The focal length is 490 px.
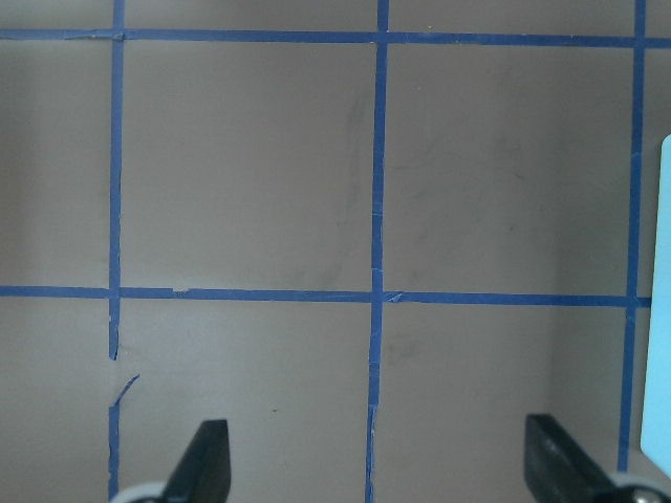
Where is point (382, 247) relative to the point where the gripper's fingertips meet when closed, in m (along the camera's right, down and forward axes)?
(0.030, -0.061, 0.293)

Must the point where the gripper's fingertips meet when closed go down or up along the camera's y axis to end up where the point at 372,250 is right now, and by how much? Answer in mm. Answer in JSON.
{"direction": "up", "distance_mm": 58}

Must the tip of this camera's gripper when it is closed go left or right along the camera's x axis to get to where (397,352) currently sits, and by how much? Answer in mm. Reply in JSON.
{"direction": "right", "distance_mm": 45}

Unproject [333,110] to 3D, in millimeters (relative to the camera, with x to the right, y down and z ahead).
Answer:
(-3, -130, 448)

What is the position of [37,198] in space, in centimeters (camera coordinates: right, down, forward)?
(-28.1, -5.0, 45.4)

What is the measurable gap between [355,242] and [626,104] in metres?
0.279

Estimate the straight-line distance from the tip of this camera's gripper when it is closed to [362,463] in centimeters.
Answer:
33.5

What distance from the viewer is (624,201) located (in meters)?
0.450

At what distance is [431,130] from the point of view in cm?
44.8

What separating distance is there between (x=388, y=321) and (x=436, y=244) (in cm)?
8.4

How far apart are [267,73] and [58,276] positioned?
272 millimetres

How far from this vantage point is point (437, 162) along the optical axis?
44.9cm

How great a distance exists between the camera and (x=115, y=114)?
45.0 centimetres

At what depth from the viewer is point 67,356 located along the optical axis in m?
0.461

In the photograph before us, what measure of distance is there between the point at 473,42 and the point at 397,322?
266 mm

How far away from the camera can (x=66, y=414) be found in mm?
463

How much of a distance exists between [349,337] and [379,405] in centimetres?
7.0

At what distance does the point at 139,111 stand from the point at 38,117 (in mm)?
96

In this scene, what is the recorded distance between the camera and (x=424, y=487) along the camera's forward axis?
46.4 cm

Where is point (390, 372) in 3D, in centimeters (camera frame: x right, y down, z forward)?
(5.0, 11.4, 45.9)

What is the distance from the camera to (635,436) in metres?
0.460

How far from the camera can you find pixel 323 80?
1.466 feet
